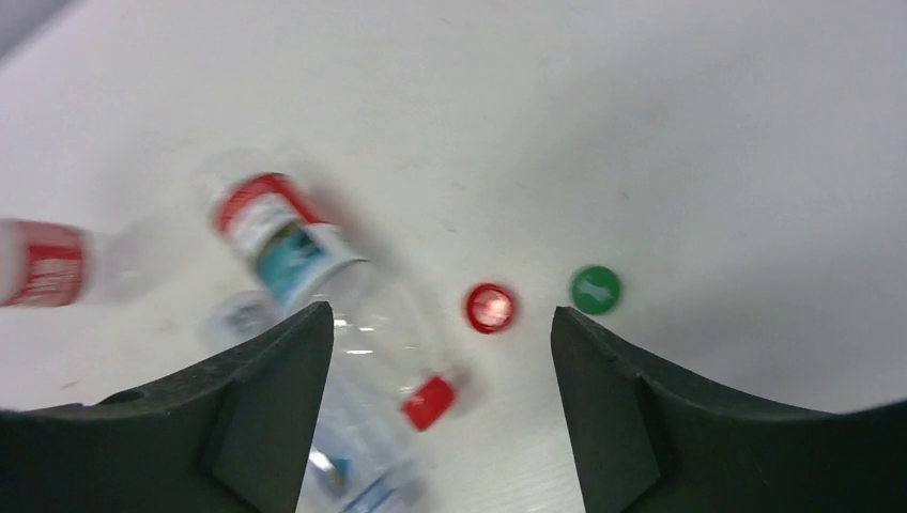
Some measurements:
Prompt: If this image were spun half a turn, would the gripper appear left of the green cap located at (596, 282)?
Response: No

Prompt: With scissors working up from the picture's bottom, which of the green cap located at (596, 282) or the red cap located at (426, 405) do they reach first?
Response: The red cap

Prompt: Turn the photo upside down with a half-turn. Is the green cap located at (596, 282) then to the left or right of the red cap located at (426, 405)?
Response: Left

